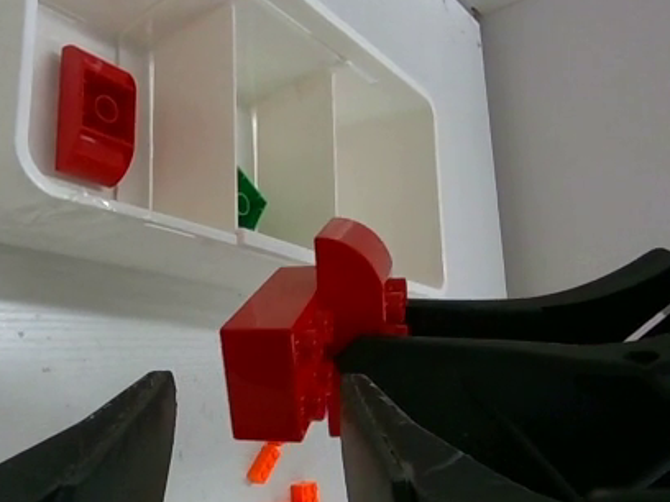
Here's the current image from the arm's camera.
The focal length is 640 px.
What is the Euclidean distance between the spot at pixel (12, 204) and the spot at pixel (455, 296) (centimeters)? Round it. Don't use digits.
Fifty-two centimetres.
how far between the spot at pixel (610, 68) and the spot at pixel (376, 66)
Give it in centimeters. Round it. Don't use digits.
Fifty-two centimetres.
At what distance from the camera does the spot at pixel (376, 66) appear (centimeters)? Round it. Don't use digits.
Forty centimetres.
